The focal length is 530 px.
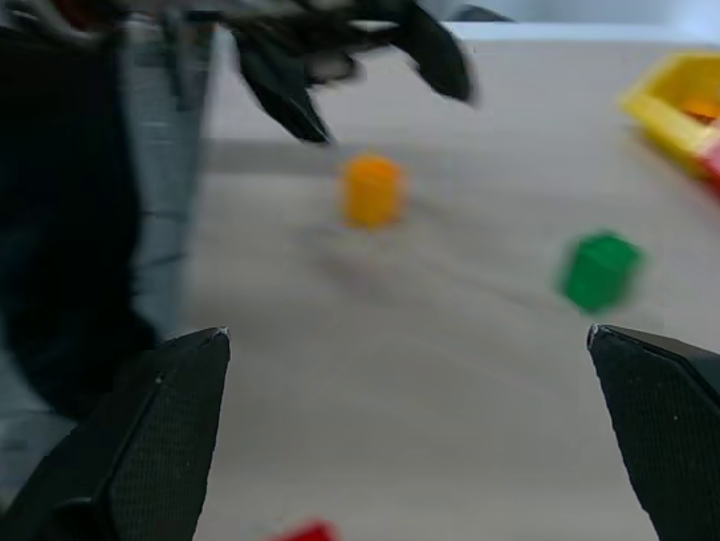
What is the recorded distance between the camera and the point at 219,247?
1.116ft

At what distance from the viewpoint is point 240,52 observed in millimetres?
283

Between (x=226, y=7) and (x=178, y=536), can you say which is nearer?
(x=178, y=536)

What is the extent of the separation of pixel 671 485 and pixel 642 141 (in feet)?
1.676

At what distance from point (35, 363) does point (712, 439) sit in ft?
3.182

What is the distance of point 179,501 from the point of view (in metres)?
0.074

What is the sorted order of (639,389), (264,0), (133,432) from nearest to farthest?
(133,432)
(639,389)
(264,0)

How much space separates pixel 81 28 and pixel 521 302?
1.010 feet

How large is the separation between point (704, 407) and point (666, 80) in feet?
1.785

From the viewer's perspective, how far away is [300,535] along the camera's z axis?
165 millimetres

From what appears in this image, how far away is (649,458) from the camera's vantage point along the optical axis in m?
0.081

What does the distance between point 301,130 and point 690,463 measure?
233 millimetres

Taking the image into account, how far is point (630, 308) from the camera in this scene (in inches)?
12.25

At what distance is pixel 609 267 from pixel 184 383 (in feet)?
0.868

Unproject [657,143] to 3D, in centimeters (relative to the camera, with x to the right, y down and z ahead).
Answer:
(28.5, -12.1, 50.0)

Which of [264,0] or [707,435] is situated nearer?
[707,435]

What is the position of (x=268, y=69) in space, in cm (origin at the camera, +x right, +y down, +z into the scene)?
(-4.7, -10.3, 27.0)

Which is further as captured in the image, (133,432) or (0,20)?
(0,20)

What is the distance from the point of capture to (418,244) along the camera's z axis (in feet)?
1.157

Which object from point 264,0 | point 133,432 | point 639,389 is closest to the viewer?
point 133,432

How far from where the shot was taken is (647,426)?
0.269ft

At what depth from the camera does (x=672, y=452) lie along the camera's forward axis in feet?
0.246

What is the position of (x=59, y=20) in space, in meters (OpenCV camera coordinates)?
(-0.174, -0.144, 0.303)
